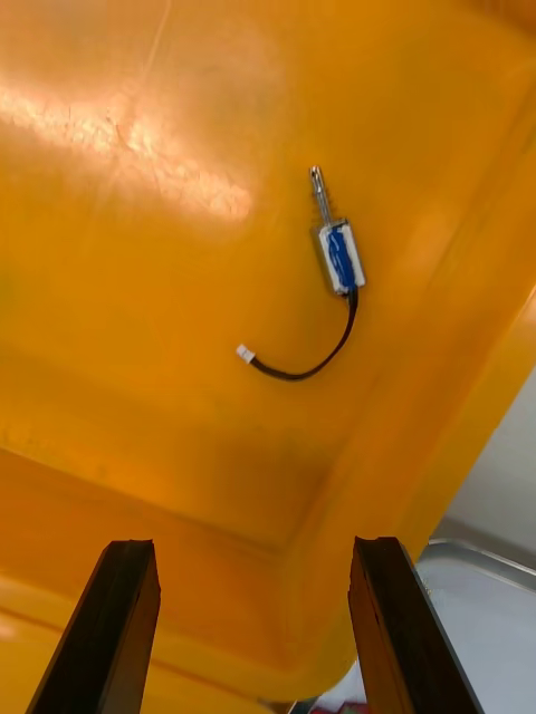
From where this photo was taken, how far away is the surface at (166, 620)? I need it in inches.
7.0 in

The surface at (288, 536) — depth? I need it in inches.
9.4 in

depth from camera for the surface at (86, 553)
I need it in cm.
19.1 cm

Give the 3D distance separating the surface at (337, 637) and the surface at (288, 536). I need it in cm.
6.8 cm

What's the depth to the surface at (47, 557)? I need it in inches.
7.1 in

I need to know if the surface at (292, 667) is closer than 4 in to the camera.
No

